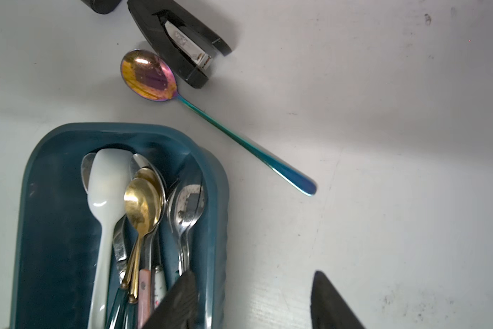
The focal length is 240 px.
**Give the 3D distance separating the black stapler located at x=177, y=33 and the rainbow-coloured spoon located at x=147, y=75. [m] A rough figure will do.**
0.04m

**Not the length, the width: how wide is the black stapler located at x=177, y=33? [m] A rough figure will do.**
0.04m

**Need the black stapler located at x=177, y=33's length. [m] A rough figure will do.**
0.09m

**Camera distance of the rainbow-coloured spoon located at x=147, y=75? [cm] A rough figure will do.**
22cm

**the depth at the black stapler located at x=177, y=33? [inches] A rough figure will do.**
8in

